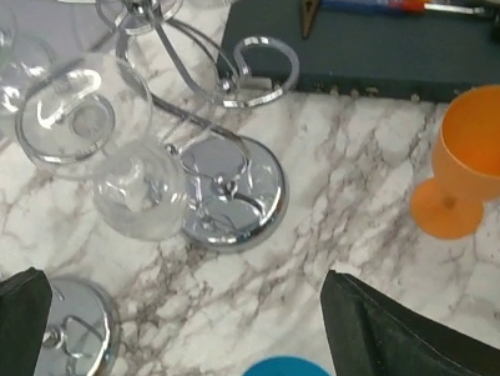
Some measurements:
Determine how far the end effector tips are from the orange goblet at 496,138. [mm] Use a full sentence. The separation between the fingertips and the orange goblet at 496,138 measures 396 mm.
